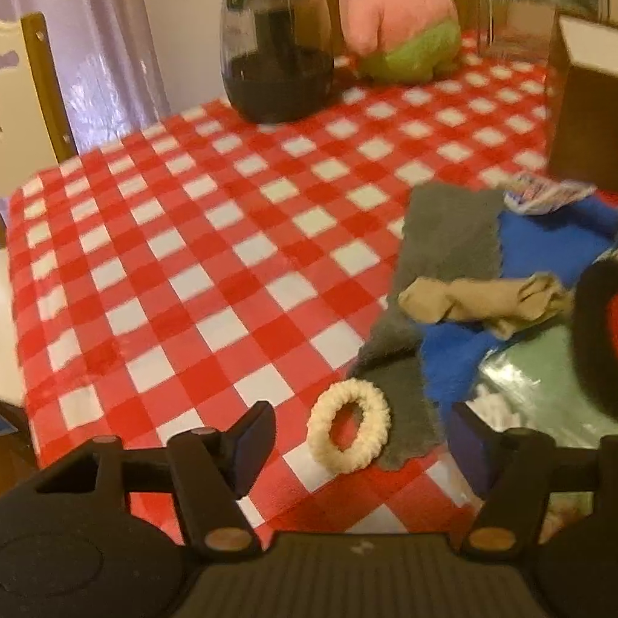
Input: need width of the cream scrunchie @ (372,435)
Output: About 4.1 cm
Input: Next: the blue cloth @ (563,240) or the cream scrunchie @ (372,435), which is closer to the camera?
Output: The cream scrunchie
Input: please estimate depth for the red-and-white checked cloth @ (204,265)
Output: About 32.6 cm
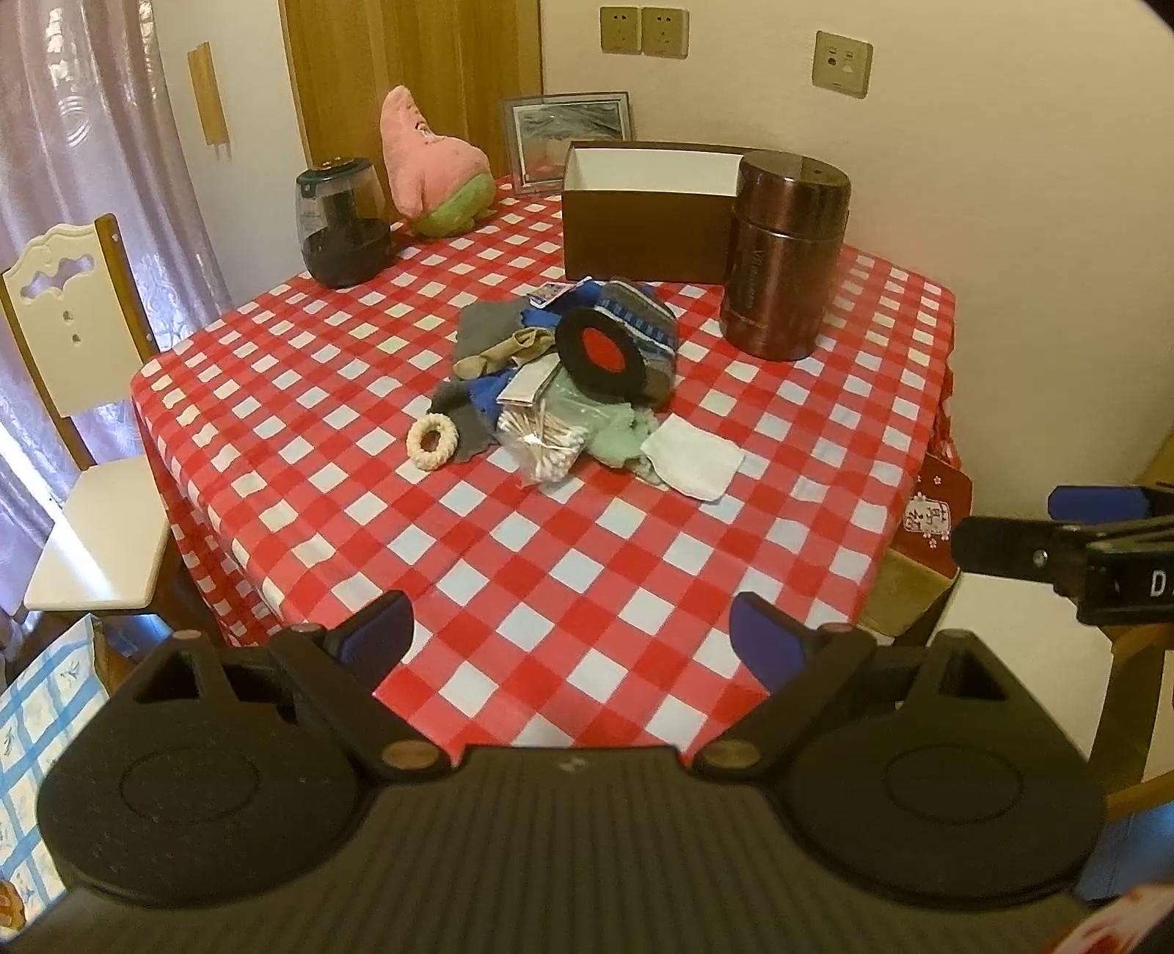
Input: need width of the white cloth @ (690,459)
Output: About 7.4 cm
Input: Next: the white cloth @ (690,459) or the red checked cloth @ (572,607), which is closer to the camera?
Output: The red checked cloth
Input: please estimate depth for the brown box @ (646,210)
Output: About 56.5 cm
